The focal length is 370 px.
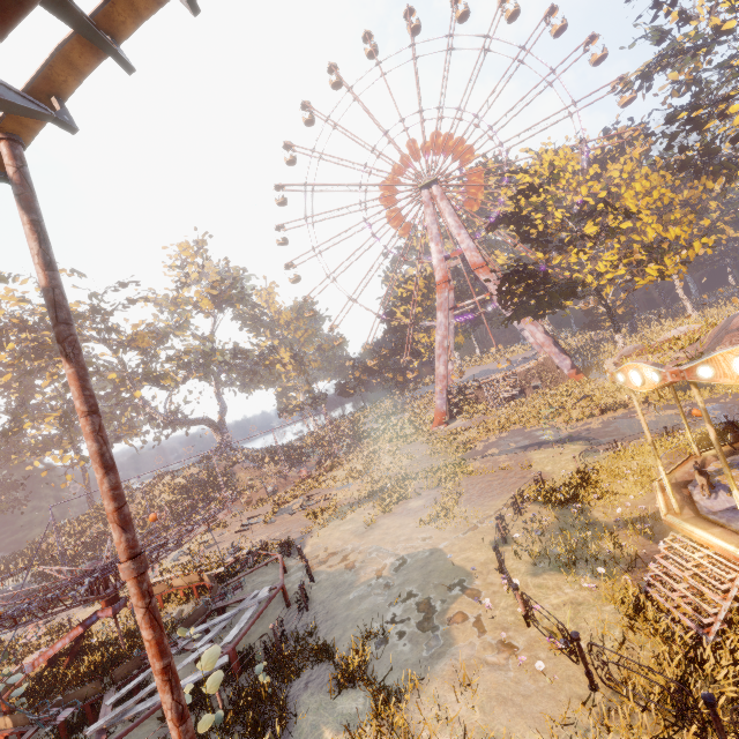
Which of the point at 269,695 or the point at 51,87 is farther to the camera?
the point at 269,695

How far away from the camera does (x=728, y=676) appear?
6160 mm

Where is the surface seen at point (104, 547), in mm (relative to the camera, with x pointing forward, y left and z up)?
(35812, 25684, -17291)

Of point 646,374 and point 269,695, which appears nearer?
point 646,374

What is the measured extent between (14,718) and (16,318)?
33.6 m

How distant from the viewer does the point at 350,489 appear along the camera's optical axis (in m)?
26.9

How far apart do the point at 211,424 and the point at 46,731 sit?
39.4 m

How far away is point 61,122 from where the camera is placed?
3.13m

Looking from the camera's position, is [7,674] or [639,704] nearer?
[639,704]

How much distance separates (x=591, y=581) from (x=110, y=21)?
1342 centimetres

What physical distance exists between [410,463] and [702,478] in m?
20.5

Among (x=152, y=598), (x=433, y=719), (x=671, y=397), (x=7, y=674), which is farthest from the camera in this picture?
(x=671, y=397)

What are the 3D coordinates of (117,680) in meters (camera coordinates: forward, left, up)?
(10.55, 7.21, -8.89)

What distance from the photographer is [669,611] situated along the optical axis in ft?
25.8

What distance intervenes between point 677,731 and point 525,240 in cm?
3242

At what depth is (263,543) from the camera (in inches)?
758

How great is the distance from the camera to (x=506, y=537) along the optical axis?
1296 cm

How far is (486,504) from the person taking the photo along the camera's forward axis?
648 inches

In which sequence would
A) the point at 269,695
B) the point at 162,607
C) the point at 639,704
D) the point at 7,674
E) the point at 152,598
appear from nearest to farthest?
the point at 152,598 < the point at 639,704 < the point at 269,695 < the point at 7,674 < the point at 162,607

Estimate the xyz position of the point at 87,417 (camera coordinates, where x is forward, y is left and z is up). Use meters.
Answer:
(3.16, 2.42, -0.41)

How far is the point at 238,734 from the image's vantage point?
8398mm

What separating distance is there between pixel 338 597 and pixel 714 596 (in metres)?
10.3

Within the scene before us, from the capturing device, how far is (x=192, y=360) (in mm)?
51156
